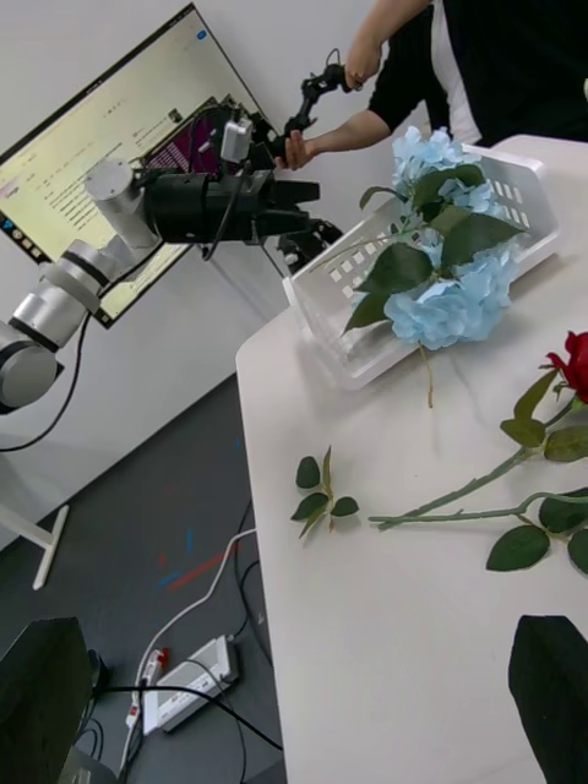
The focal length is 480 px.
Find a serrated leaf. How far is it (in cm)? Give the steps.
Location: (526, 545)
Edges: (487, 565), (547, 535)
Size in the image = √((547 − 487)² + (565 − 535)²) = 67 px
Real size ≈ 5.7 cm
Depth = focal length × real size ÷ size in the image = 480 × 5.7 ÷ 67 = 40.8 cm
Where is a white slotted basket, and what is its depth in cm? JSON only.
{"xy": [324, 298], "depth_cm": 87.6}
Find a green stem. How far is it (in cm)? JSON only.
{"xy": [523, 507], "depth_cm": 44.0}
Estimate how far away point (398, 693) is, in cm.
40.6
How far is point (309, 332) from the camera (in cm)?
67.4
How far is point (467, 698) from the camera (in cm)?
37.2
